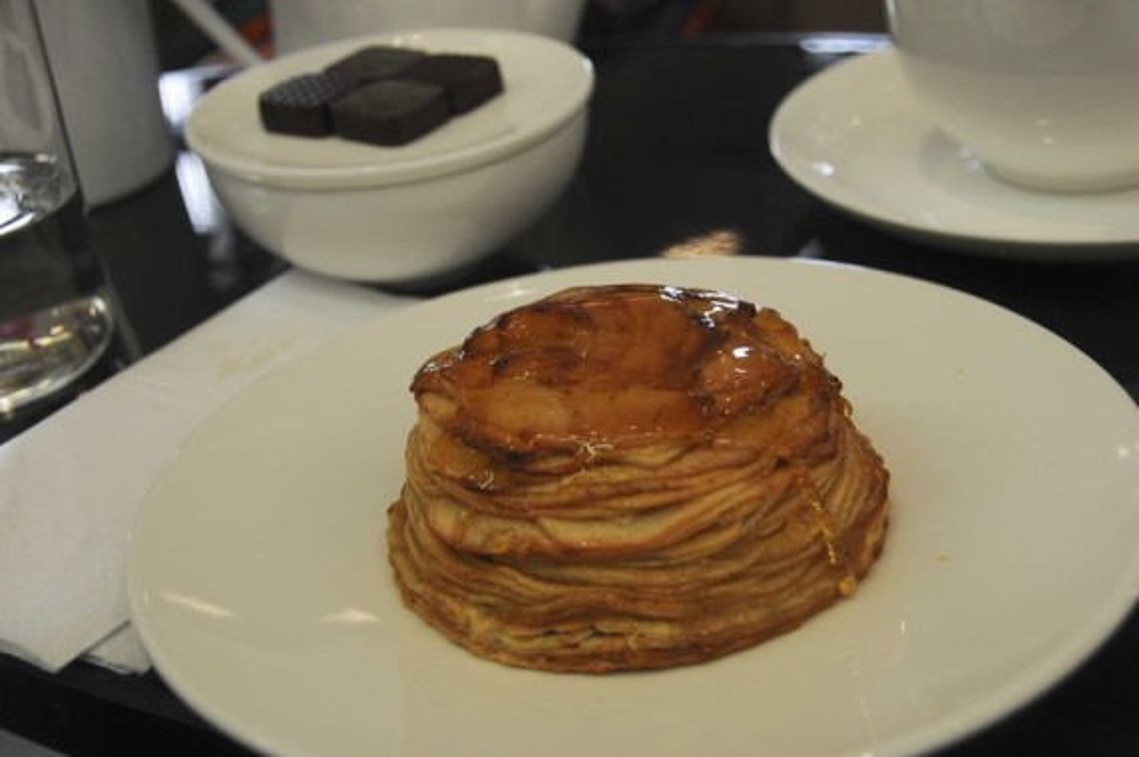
width (the layered pastry)	105 millimeters.
nearer of the white bowl at <413, 178> and the caramelized apple top	The caramelized apple top.
physical length of the bowl rim at <393, 168>	116 millimeters.
the bowl rim at <393, 168> distance from the white bowl at <413, 178>	6 millimeters.
longest side of the chocolate bar piece at <389, 112>	33 millimeters.
